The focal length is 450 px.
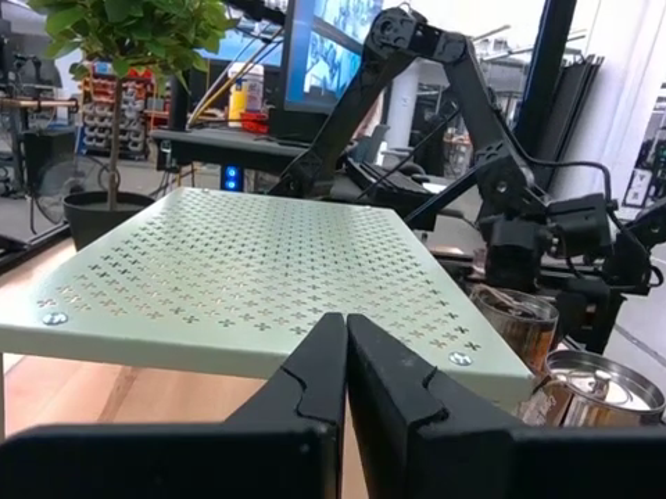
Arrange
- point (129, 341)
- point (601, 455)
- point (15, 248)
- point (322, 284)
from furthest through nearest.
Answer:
point (15, 248), point (322, 284), point (129, 341), point (601, 455)

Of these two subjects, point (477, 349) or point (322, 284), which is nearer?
point (477, 349)

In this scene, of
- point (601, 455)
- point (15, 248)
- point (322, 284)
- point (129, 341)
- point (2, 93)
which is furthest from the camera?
point (2, 93)

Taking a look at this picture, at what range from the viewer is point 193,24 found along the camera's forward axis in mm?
496

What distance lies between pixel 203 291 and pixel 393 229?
19.2 centimetres

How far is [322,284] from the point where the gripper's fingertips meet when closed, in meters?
0.14

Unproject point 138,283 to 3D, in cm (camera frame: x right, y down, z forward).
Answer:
(-9.9, 1.7, 22.2)

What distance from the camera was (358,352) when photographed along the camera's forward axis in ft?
0.28

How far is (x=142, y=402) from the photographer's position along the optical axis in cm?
34.4

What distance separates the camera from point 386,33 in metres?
0.62

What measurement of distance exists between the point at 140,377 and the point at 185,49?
377 mm

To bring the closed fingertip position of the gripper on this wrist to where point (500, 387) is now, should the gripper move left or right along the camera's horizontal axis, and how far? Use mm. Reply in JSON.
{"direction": "right", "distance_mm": 63}

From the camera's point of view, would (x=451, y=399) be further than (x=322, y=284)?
No

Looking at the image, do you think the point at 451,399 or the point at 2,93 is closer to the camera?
the point at 451,399

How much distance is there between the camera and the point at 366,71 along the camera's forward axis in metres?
0.65

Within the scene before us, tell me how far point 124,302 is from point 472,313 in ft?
0.56

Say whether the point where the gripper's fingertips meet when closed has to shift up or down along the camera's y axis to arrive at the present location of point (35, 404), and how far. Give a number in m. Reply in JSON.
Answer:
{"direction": "down", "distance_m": 0.097}

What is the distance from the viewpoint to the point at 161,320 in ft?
0.63

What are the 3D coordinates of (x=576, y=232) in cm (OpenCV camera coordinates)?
(27.6, -2.0, 52.5)

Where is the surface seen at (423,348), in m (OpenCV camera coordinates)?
(0.039, 0.043, 0.195)

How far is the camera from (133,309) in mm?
198

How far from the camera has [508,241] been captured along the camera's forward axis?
0.51m

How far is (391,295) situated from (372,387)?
171 millimetres

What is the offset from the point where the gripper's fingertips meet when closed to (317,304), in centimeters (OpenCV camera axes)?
(-1.2, 0.8, 11.8)

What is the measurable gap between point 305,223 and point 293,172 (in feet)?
1.27

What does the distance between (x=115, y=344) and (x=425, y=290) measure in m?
0.16

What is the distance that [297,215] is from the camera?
0.39m
